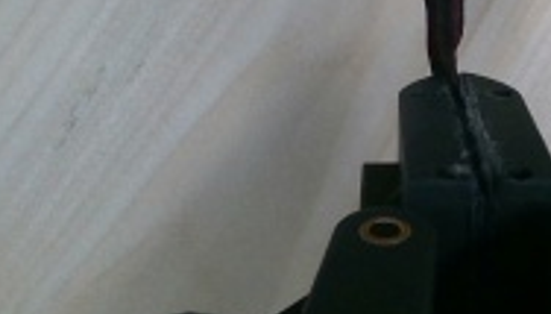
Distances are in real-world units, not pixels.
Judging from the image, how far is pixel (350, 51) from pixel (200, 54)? 3.4 centimeters
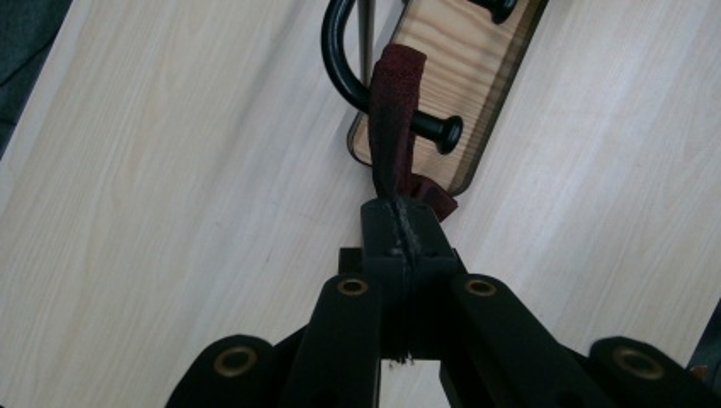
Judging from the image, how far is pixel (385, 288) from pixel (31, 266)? 38.9 centimeters
